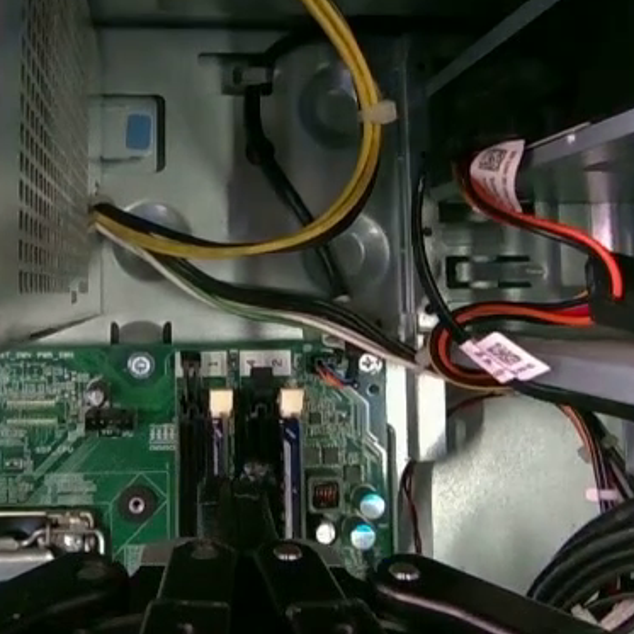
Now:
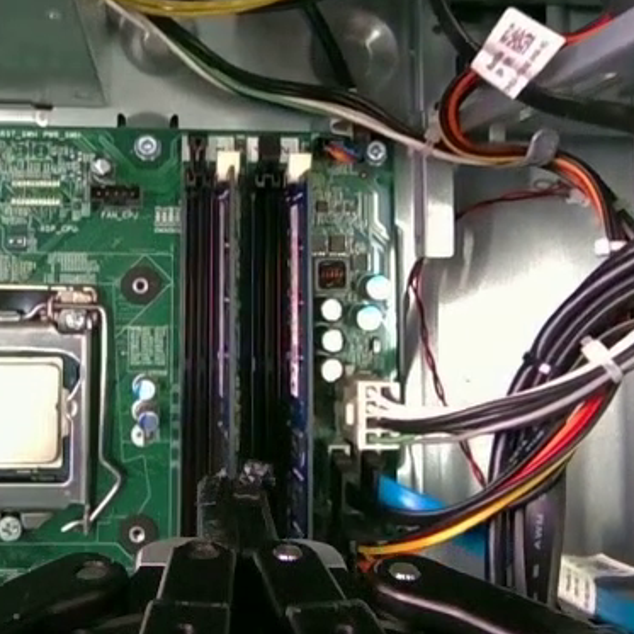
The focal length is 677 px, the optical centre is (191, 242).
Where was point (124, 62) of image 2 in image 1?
[116, 266]
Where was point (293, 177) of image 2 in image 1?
[286, 412]
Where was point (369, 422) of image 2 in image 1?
out of view
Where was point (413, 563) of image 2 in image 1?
on the gripper
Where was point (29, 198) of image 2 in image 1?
[25, 417]
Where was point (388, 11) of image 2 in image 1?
[379, 211]
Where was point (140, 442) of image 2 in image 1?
out of view
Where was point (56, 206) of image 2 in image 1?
[52, 426]
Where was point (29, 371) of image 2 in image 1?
hidden
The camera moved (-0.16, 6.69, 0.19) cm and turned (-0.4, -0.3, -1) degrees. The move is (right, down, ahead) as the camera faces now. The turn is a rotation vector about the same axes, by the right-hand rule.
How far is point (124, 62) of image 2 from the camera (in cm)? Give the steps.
Same point in image 1: (116, 266)
Lens distortion: small
Without the rotation = (116, 266) rotated by (0.4, 0.3, 1) degrees = (119, 260)
Parallax in y = 260 - 62 = 198 px
Pixels from centre = 260 - 242 = 18 px
Depth = (focal length · move down - pixels from centre · move ahead) / parallax = (677 · 6.69 - 18 · 0.19) / 198 = (4529.13 - 3.42) / 198 = 4525.71 / 198 = 22.9 cm
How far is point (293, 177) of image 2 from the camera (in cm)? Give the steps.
Same point in image 1: (286, 412)
Lens distortion: small
Without the rotation = (286, 412) rotated by (0.4, 0.3, 1) degrees = (287, 409)
Parallax in y = 409 - 177 = 232 px
Pixels from centre = 409 - 242 = 167 px
Depth = (focal length · move down - pixels from centre · move ahead) / parallax = (677 · 6.69 - 167 · 0.19) / 232 = (4529.13 - 31.73) / 232 = 4497.4 / 232 = 19.4 cm
